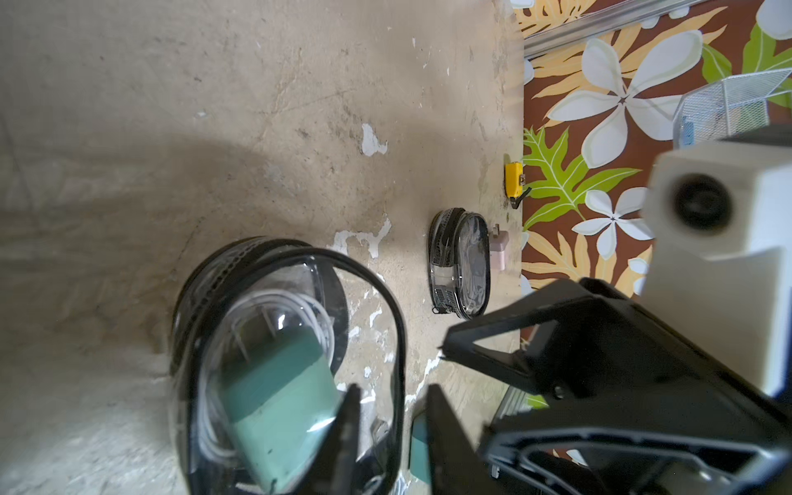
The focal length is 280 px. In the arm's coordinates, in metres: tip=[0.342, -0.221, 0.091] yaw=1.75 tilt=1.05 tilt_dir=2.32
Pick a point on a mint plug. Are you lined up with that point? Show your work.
Mint plug: pixel (278, 386)
Spot straight below the gripper: (312, 371)
Gap right in the image ≈ -0.014 m
Gap up in the image ≈ -0.001 m
Image right, in the arm's axes = (cos(yaw), sin(yaw)) = (cos(1.75), sin(1.75)) = (-0.178, 0.984)
Image up, in the arm's axes = (-sin(yaw), cos(yaw)) = (-0.984, -0.178)
Move = gap right × image right + gap up × image up = -0.014 × (-0.178, 0.984) + (-0.001) × (-0.984, -0.178) = (0.003, -0.014) m
New position = tip + move = (0.342, -0.221) + (0.003, -0.014) = (0.345, -0.235) m
Length of the move = √(0.003² + (-0.014)²) = 0.014 m
Lined up (within 0.02 m)? 0.014 < 0.02, so yes
